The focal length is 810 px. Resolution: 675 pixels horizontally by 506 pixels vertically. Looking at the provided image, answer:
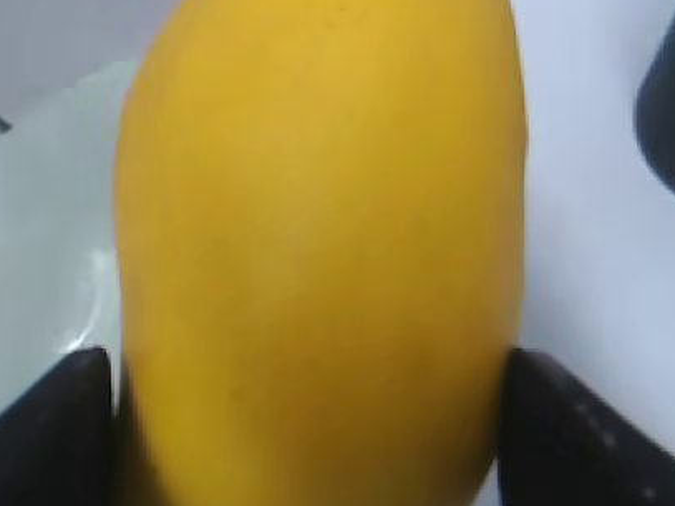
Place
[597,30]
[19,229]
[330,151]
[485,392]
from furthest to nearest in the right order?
[597,30], [19,229], [485,392], [330,151]

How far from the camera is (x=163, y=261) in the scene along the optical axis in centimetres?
9.7

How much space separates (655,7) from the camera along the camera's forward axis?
33.0 centimetres

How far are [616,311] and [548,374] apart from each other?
0.683 ft

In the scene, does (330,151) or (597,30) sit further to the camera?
(597,30)

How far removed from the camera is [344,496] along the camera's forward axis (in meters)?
0.102

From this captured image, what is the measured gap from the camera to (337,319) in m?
0.093

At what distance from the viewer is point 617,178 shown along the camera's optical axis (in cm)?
31.7

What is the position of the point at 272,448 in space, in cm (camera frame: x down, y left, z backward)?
(2.3, 0.8, -9.7)

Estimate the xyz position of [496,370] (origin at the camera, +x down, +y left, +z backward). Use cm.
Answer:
(1.6, -2.1, -11.3)

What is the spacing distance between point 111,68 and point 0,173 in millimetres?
57

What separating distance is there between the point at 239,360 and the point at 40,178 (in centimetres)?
23.4

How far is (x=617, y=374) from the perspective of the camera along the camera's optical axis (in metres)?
0.301

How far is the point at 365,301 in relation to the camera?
0.094m

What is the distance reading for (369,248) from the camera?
93mm
